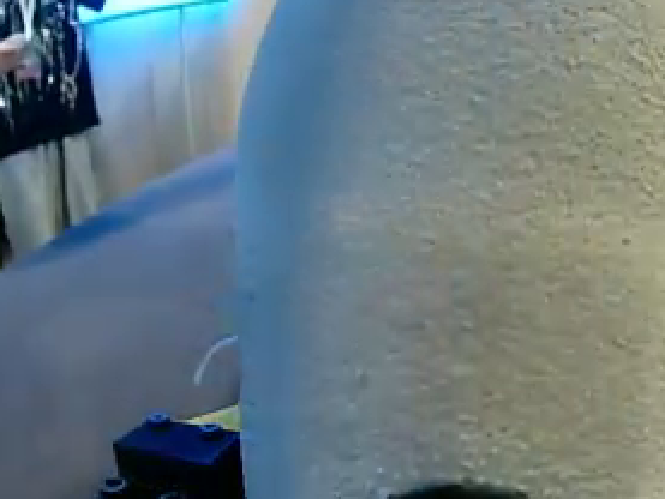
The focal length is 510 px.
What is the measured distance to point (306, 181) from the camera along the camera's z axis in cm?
6.7

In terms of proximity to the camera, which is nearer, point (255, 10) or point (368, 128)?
point (368, 128)

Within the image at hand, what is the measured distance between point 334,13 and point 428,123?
0.073 ft

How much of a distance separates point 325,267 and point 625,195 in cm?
3.9

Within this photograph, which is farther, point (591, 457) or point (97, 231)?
point (97, 231)

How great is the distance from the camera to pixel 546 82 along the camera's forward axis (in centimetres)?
5.6

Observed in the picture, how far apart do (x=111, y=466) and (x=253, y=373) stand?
0.117 m

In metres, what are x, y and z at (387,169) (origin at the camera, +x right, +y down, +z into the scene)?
(0.007, -0.010, 0.062)

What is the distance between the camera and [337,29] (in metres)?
0.066

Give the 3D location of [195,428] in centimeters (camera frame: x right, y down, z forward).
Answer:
(-3.0, 3.6, 9.7)

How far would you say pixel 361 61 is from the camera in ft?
0.209

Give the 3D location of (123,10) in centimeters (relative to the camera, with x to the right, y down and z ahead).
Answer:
(-93.6, -93.1, 182.1)

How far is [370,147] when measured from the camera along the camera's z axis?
0.205ft

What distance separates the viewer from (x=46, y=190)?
4.699ft

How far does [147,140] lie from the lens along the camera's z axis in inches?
81.95

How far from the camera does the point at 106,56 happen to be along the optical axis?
1.997 m

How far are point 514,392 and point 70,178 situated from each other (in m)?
1.727

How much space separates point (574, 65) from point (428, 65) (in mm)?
19

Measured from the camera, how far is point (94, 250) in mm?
368

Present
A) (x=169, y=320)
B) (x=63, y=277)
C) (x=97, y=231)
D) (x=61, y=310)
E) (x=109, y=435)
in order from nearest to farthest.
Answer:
(x=109, y=435) → (x=169, y=320) → (x=61, y=310) → (x=63, y=277) → (x=97, y=231)

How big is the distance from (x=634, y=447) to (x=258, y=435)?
0.051 meters

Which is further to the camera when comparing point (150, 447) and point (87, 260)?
point (87, 260)

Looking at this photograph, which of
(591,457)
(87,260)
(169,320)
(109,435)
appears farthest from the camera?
(87,260)
